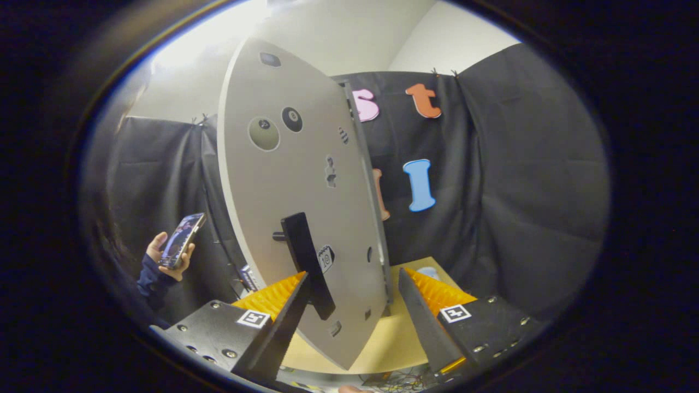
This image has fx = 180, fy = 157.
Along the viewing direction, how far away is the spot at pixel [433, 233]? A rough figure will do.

~1.09 m

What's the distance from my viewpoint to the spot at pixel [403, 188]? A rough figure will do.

~1.02 m

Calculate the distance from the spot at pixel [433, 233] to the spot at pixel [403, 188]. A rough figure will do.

~0.41 m

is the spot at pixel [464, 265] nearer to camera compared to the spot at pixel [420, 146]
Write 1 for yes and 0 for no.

0

